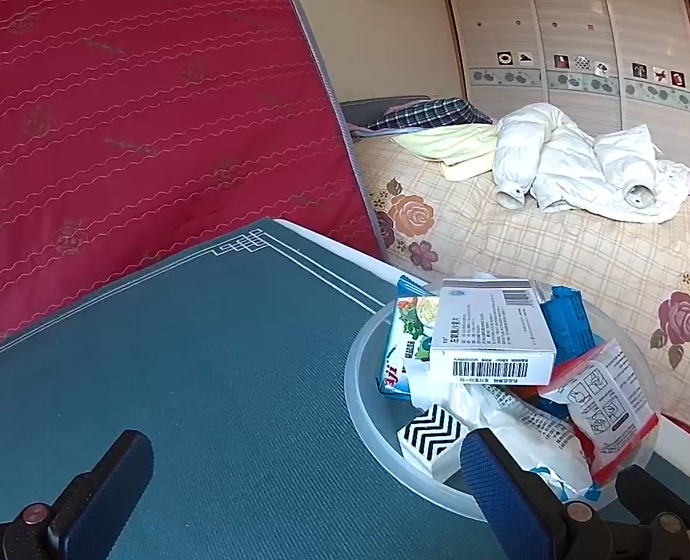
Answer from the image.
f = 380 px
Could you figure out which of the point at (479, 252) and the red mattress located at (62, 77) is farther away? The point at (479, 252) is the more distant one.
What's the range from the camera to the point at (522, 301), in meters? Estimated at 0.213 m.
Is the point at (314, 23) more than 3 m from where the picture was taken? No
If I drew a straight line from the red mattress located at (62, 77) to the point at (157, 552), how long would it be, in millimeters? ~751 mm
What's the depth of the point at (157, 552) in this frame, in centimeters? Somewhere near 16.0 cm.
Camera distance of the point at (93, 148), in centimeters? Depth: 53.6 cm.
